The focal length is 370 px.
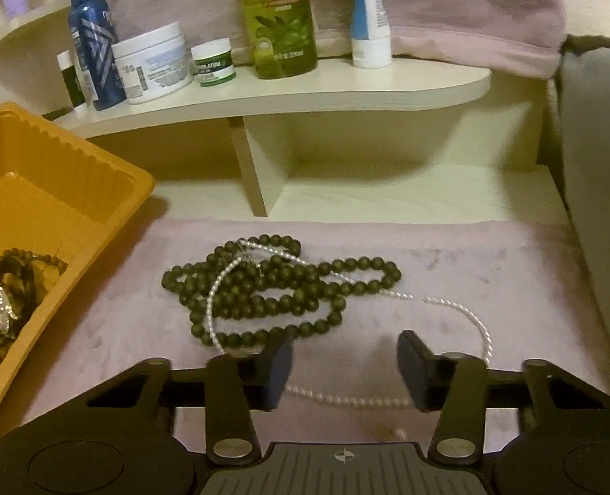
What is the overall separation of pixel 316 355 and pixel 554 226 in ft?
0.613

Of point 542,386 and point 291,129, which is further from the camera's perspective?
point 291,129

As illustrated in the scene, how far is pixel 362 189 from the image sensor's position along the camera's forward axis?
305 mm

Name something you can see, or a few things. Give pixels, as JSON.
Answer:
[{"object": "thin white pearl strand", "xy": [345, 401]}]

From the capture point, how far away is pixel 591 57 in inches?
6.57

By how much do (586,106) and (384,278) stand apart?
16.9 cm

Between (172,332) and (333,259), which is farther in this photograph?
(333,259)

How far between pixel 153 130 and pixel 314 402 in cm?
32.9

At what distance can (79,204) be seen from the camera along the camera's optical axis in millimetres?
306

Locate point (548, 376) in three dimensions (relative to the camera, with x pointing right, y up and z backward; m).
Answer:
(0.055, -0.030, -0.069)

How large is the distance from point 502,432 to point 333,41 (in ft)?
0.914

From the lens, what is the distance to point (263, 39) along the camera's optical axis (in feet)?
0.751

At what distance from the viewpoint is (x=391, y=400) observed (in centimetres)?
16.1

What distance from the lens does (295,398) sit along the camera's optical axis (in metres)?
0.171

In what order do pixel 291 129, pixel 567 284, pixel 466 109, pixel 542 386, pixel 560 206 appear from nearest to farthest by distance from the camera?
1. pixel 542 386
2. pixel 567 284
3. pixel 560 206
4. pixel 466 109
5. pixel 291 129

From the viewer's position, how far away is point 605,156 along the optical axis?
0.151 meters

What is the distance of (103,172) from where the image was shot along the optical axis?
28.6 cm

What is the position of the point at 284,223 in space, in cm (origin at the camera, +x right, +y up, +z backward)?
(-1.5, 1.8, -27.8)
